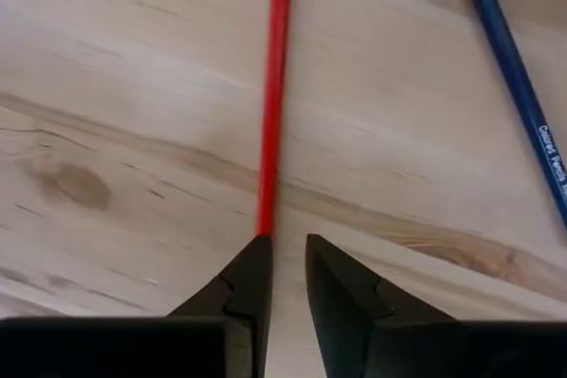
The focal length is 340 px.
**Question:** Would a gripper entering from the right border of the photo reach the dark blue pencil at [529, 111] sooner than one entering from the left border?
(A) yes
(B) no
**Answer:** (A)

**Question:** Which way should I push the dark blue pencil at [529, 111] to get it farther from the thin red pencil at [266, 198]: right or left, from the camera's view?
(A) left
(B) right
**Answer:** (B)

**Question:** A curtain is raised over the photo from its bottom edge. Which of the dark blue pencil at [529, 111] or the thin red pencil at [266, 198] gets covered first?
(A) the thin red pencil
(B) the dark blue pencil
**Answer:** (A)

